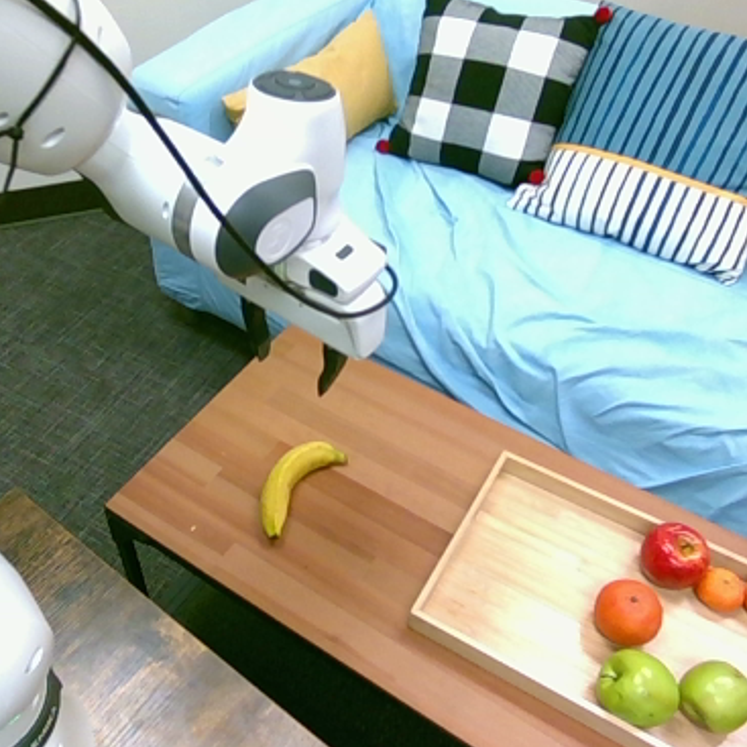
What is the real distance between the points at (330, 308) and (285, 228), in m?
0.15
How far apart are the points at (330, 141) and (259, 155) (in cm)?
7.1
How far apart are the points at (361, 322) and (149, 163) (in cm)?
24.3
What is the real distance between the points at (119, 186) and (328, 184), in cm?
17.8
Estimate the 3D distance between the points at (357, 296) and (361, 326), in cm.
3.1
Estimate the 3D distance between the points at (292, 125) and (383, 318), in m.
0.22
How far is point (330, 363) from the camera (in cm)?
86.5
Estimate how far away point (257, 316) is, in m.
0.90
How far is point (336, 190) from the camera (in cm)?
72.3
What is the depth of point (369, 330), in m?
0.79
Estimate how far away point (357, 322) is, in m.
0.77
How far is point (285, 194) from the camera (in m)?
0.65
